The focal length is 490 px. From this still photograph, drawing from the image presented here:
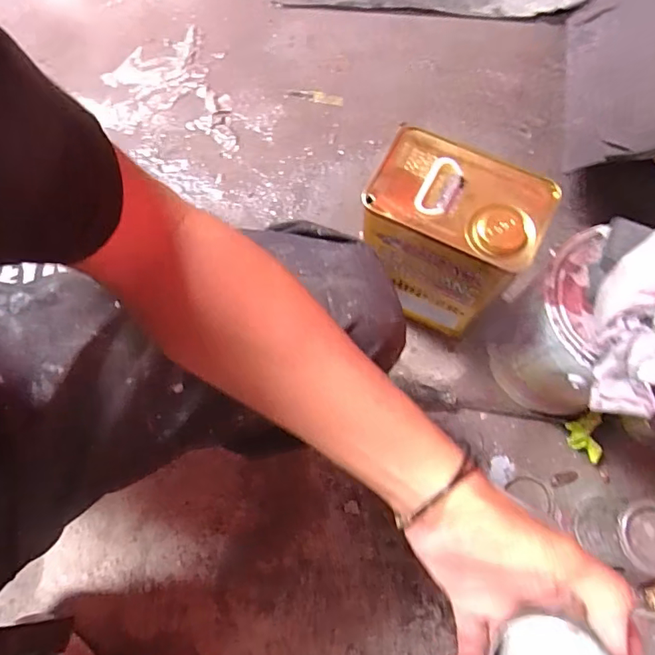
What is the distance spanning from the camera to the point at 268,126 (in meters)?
0.777

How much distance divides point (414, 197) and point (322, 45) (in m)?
0.506

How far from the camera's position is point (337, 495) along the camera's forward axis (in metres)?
0.612

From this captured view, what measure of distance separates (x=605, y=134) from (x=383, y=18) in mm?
422

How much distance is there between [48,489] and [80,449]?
0.038m

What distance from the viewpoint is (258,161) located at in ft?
2.497

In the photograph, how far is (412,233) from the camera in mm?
458

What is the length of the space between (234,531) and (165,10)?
33.89 inches

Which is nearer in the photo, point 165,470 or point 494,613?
point 494,613

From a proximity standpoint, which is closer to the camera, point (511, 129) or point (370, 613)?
point (370, 613)

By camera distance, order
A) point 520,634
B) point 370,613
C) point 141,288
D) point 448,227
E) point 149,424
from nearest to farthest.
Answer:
1. point 141,288
2. point 520,634
3. point 149,424
4. point 448,227
5. point 370,613

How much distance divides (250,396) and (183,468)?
0.383 metres

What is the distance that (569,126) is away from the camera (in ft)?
2.150

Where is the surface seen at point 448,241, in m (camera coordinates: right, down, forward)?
(0.109, -0.078, 0.447)

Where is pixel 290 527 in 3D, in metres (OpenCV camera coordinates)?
(-0.045, 0.246, 0.606)

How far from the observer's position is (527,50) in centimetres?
76.4

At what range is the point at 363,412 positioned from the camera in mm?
283

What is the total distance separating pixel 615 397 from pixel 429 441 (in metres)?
0.222

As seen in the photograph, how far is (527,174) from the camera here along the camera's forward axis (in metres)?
0.455

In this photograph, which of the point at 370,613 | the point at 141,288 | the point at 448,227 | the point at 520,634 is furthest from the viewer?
the point at 370,613

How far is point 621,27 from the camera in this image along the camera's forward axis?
0.660 meters

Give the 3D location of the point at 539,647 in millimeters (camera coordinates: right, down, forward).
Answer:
(128, 194, 299)
